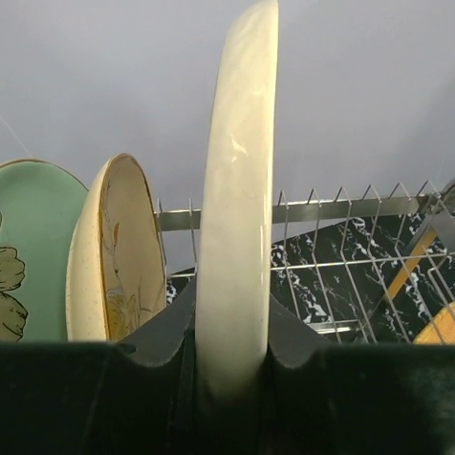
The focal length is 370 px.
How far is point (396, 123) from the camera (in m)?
0.674
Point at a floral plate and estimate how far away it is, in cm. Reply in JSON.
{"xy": [0, 277], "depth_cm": 20.6}
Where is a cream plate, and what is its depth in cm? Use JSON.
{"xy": [236, 214], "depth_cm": 7.4}
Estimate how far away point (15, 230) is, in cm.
22.4
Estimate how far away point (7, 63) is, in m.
0.372
